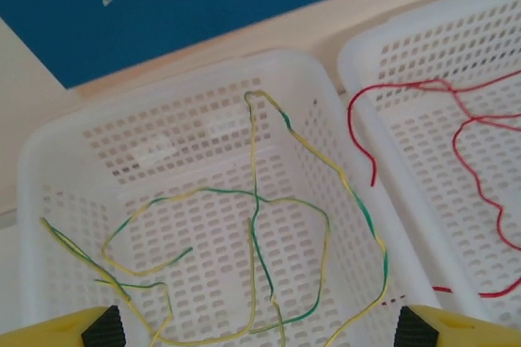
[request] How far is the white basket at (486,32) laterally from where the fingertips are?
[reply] Right 21.5 centimetres.
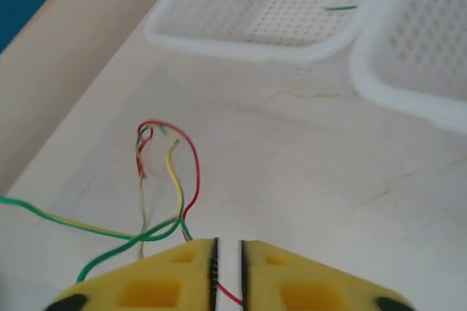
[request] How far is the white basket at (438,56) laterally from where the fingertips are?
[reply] Right 14.9 centimetres.
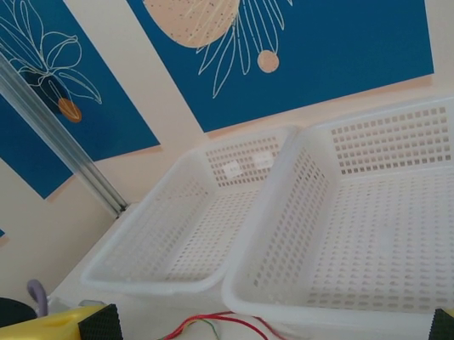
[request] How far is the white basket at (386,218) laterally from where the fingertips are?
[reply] Right 15.3 centimetres.
